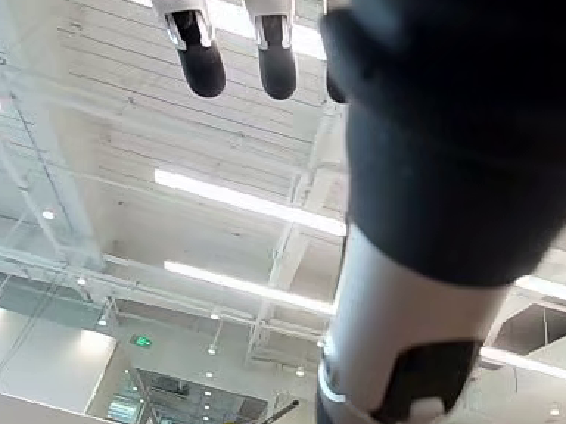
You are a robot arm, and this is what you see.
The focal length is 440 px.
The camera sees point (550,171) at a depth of 4.5 cm.
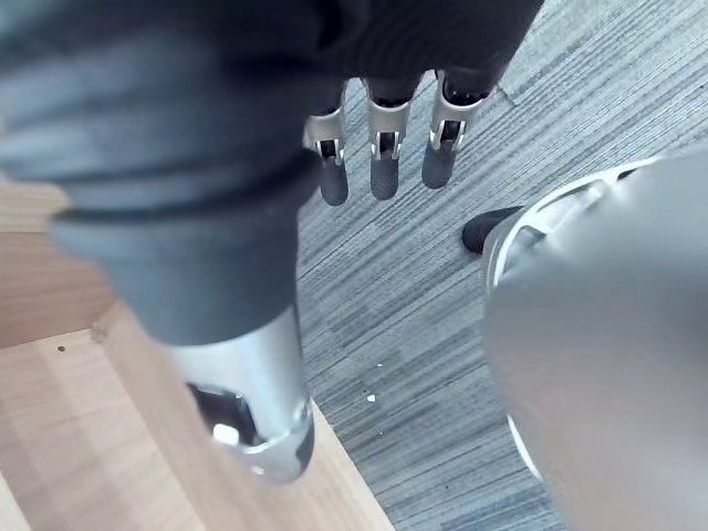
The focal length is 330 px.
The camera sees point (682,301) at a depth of 13.4 cm.
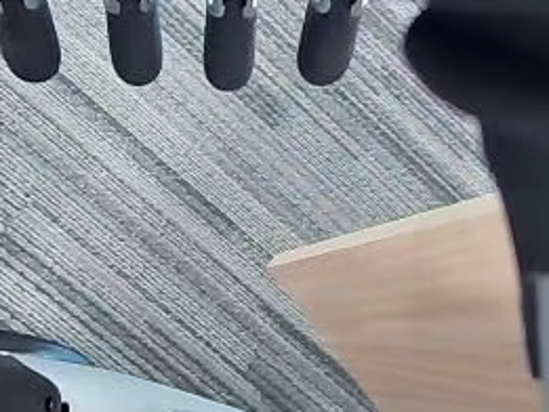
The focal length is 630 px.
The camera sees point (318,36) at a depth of 15.0 cm.
